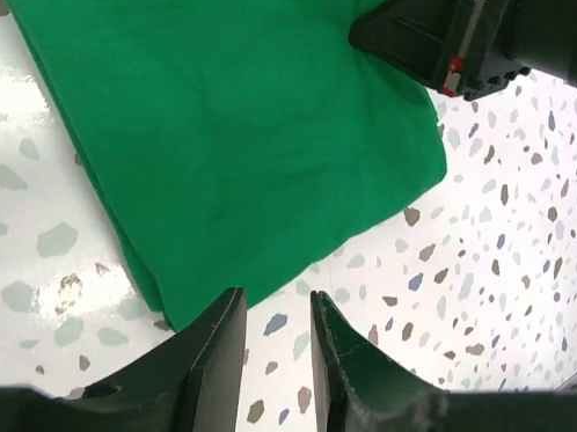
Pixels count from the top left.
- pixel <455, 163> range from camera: 37.8 cm
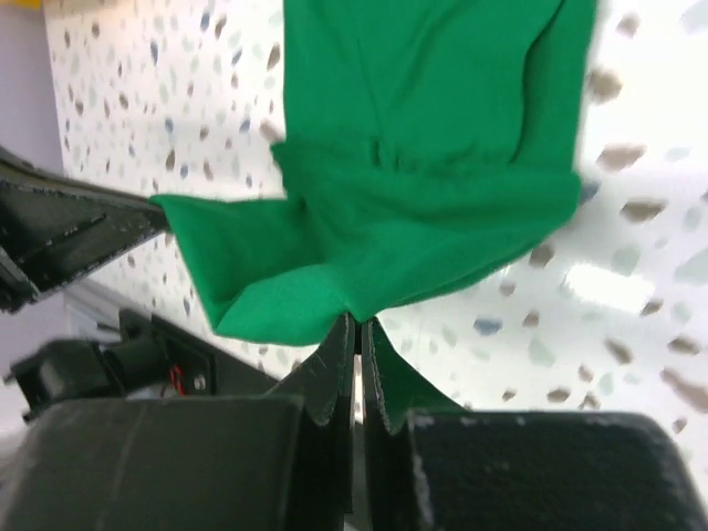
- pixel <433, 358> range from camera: 32.4 cm
